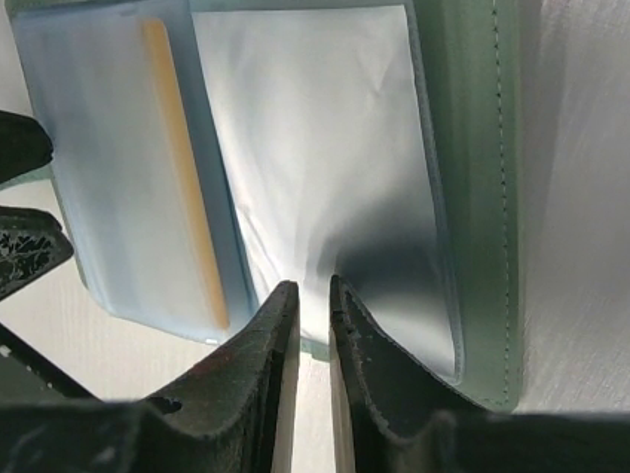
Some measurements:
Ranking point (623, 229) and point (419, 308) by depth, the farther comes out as point (419, 308).
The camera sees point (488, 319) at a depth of 0.131 meters.
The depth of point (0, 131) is 0.167 meters.
